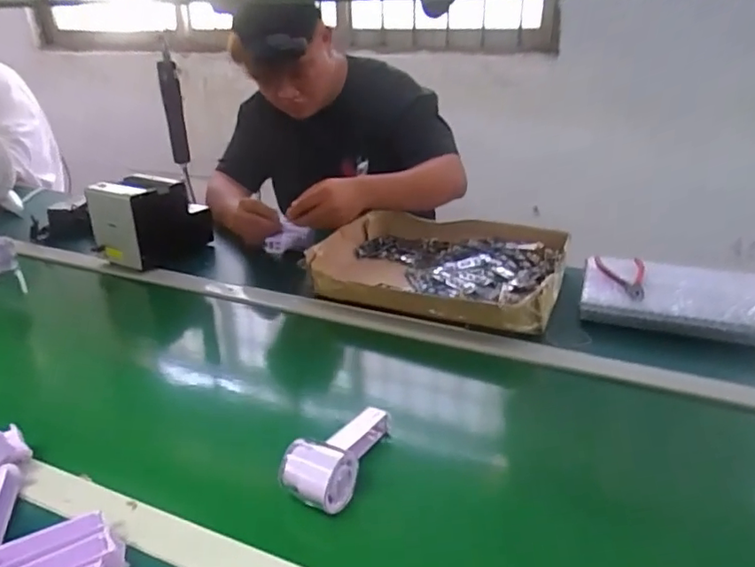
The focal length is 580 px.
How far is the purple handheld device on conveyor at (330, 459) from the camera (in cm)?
59.9
